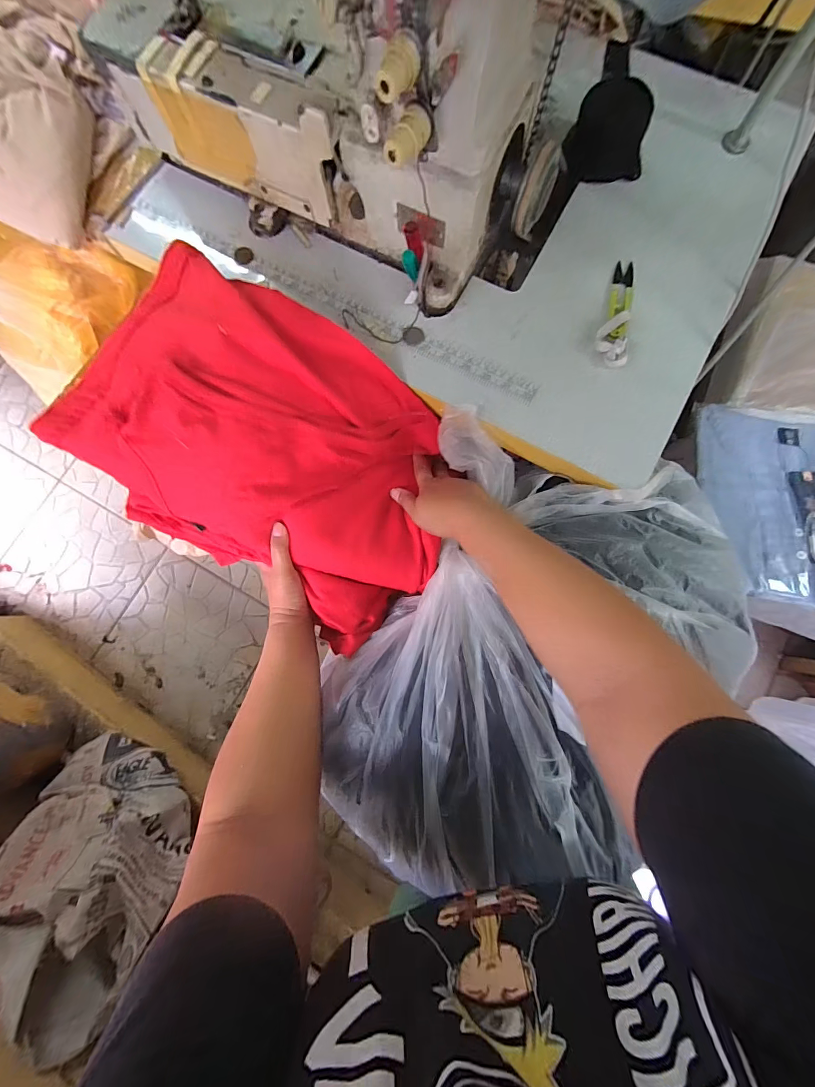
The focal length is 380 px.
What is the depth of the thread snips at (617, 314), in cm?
41.5
